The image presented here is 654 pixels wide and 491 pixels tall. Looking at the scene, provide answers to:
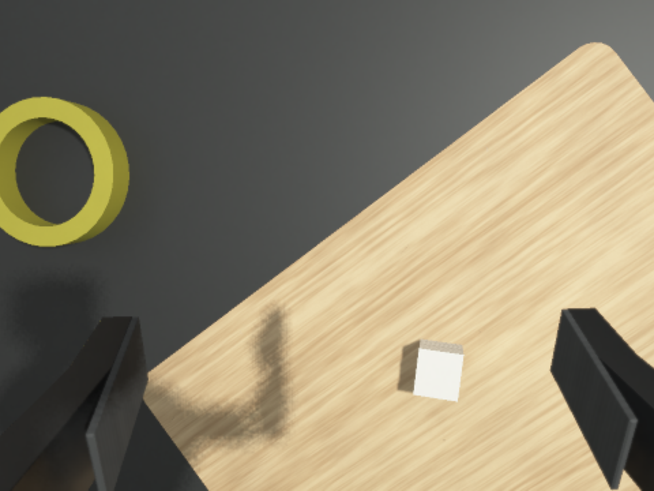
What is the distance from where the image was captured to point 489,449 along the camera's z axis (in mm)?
462

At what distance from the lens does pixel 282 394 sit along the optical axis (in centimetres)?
48.4

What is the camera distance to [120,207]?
1.617 feet

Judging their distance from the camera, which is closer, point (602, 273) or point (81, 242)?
point (602, 273)

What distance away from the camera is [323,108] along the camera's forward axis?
464 mm

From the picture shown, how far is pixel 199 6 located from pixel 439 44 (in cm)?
16.9

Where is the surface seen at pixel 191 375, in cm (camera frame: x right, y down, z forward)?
(-9.9, 9.5, 49.5)

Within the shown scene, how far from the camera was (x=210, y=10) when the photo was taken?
0.472 metres

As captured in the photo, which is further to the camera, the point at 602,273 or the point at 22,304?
the point at 22,304

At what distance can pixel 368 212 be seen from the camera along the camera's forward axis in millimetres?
464

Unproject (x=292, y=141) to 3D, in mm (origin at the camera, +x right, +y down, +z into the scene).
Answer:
(-24, -72, 469)

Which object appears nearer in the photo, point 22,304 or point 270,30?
point 270,30

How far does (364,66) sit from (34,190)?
259mm

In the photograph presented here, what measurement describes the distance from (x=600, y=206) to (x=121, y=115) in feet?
1.103

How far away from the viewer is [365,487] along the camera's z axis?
0.479 meters

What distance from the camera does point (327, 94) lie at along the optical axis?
46.2 centimetres

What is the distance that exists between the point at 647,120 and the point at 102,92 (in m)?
0.373

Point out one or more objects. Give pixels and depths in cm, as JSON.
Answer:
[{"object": "block", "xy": [439, 370], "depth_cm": 43.5}]
